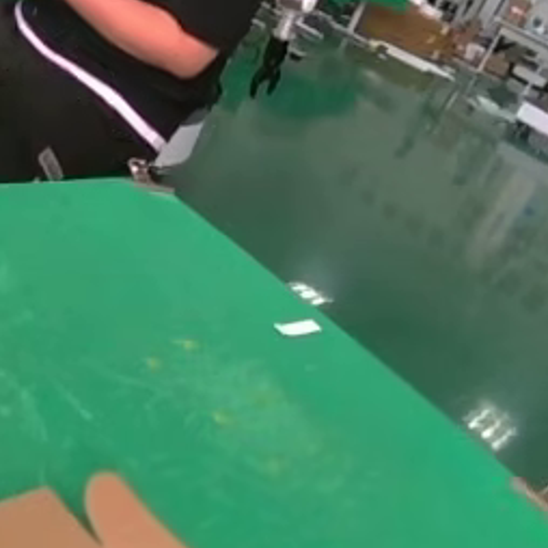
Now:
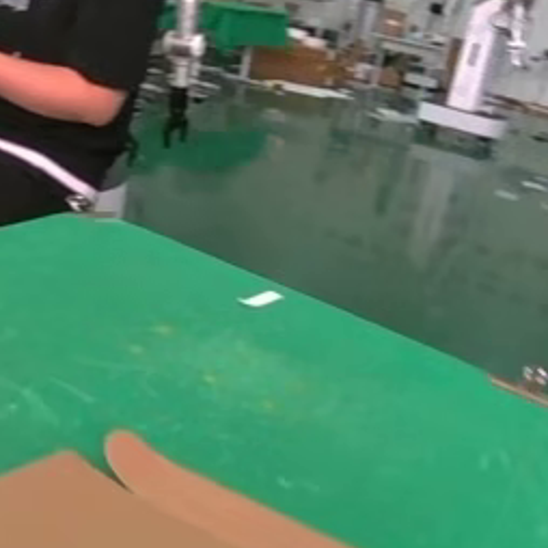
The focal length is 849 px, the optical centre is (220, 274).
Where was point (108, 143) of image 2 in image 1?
[189, 95]
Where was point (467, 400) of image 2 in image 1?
[481, 503]
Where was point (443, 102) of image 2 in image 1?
[546, 106]
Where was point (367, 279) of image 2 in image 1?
[419, 277]
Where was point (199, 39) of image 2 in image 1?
out of view
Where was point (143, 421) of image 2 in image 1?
[135, 457]
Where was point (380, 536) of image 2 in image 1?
out of view
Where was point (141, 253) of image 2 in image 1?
[187, 243]
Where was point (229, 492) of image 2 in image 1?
out of view
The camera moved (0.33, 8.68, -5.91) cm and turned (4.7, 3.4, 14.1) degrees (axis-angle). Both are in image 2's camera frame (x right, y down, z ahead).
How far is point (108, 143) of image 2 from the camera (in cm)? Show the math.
Same point in image 1: (189, 95)
Lens distortion: small
Corrected for the turn = (189, 95) rotated by (-4.7, -3.4, -14.1) degrees = (106, 184)
Shift in y = 184 - 143 = 41 px
Pixels from centre = 184 - 274 = -90 px
Depth = (focal length * move down - pixels from centre * move ahead) / shift = (849 * 8.68 - (-90) * (-5.91)) / 41 = (7369.32 - 531.9) / 41 = 6837.42 / 41 = 166.8 cm
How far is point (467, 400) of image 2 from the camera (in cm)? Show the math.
Same point in image 1: (481, 503)
Lens distortion: small
Corrected for the turn = (481, 503) rotated by (-4.7, -3.4, -14.1) degrees = (489, 508)
Shift in y = 508 - 400 = 108 px
Pixels from centre = 508 - 274 = 234 px
Depth = (focal length * move down - pixels from centre * move ahead) / shift = (849 * 8.68 - 234 * (-5.91)) / 108 = (7369.32 - (-1382.94)) / 108 = 8752.26 / 108 = 81.0 cm
